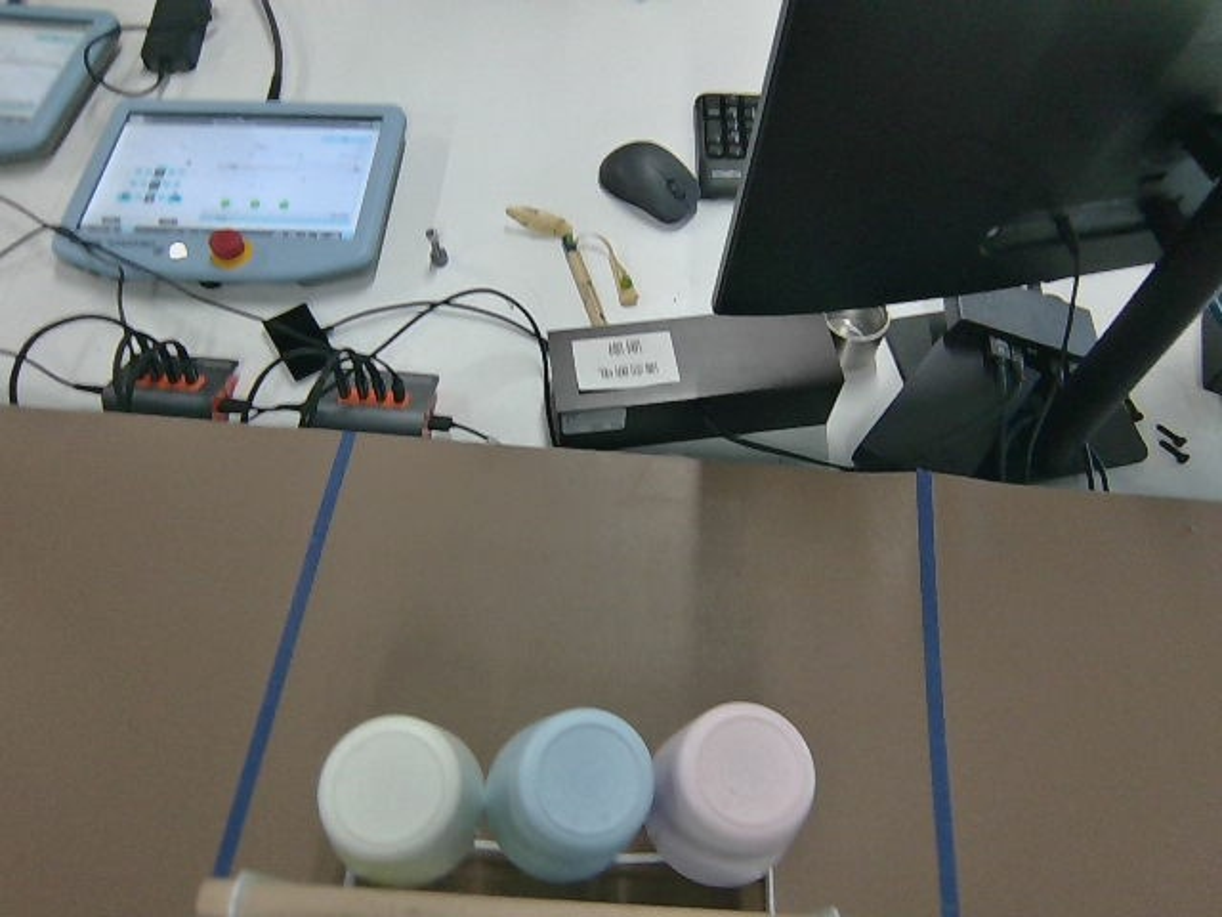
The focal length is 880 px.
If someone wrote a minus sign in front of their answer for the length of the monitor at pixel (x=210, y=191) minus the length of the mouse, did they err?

Yes.

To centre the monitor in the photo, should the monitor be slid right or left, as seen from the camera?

Right.

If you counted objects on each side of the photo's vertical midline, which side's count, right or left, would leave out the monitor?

Right.

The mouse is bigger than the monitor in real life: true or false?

False.

